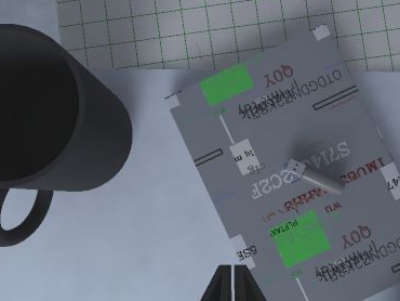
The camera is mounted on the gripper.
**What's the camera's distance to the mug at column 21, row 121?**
12.1 inches

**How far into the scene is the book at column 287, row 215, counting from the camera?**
11.1 inches

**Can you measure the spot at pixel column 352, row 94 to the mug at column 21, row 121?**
9.5 inches

